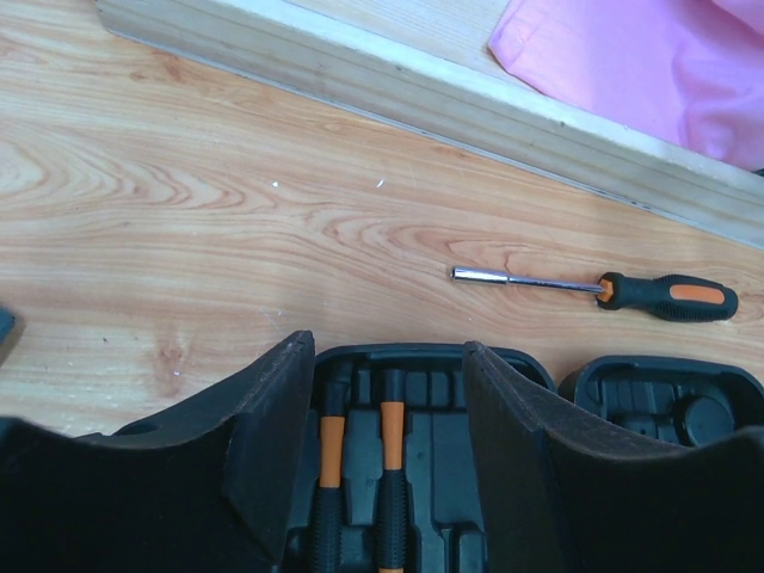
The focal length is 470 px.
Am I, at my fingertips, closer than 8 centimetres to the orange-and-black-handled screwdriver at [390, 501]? No
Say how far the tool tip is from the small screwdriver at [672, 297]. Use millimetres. Roughly 232 millimetres
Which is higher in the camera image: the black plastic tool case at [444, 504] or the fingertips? The fingertips
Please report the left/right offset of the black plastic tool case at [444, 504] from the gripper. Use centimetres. 2.8 centimetres to the right
